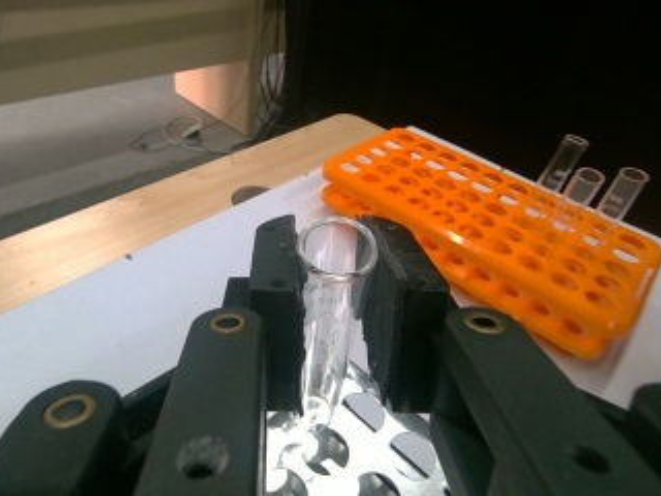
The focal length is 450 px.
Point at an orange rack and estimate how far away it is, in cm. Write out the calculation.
Position in the image: (567, 280)
Edges: (336, 158), (639, 309)
Size in the image = sqrt((639 - 336)^2 + (309 - 158)^2) = 339 px
Physical size ≈ 24.0 cm
Depth = focal length * physical size / size in the image = 450 * 24.0 / 339 = 31.9 cm
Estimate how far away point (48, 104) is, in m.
2.07
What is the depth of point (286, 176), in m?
0.49
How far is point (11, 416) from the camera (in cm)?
24.0
